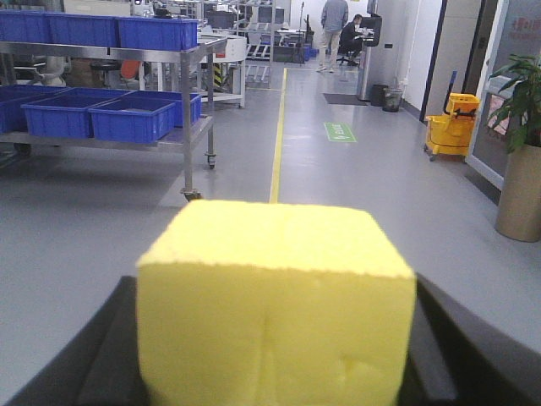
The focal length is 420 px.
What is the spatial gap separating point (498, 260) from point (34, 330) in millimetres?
2063

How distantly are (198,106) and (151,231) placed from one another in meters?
1.004

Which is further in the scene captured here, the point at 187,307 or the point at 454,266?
the point at 454,266

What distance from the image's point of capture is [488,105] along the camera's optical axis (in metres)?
3.019

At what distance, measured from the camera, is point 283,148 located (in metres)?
3.595

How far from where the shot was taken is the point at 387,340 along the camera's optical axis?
79 mm

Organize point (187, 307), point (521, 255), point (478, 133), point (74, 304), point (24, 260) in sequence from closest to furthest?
point (187, 307)
point (74, 304)
point (24, 260)
point (521, 255)
point (478, 133)

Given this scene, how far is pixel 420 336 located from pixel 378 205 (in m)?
2.596

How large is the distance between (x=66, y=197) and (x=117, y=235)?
2.023ft

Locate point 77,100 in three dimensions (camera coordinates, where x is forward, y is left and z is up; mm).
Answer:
(2662, 1218, 558)

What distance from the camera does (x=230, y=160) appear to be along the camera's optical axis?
3256 mm

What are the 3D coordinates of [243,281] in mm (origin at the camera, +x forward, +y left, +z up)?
(73, 5, -16)

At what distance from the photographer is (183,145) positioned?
2.343m

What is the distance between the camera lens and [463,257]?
2.109m

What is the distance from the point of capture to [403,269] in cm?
7.9

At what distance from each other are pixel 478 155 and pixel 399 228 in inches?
46.53

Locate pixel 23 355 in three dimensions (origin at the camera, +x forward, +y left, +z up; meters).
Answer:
(1.359, 0.797, -0.540)

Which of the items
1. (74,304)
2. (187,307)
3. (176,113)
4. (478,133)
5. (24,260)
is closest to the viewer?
(187,307)

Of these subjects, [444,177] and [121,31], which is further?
[444,177]

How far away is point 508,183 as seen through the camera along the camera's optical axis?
230.4 centimetres

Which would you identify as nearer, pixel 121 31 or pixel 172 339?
pixel 172 339

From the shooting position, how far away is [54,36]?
2.219m

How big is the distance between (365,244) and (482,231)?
2.597 metres
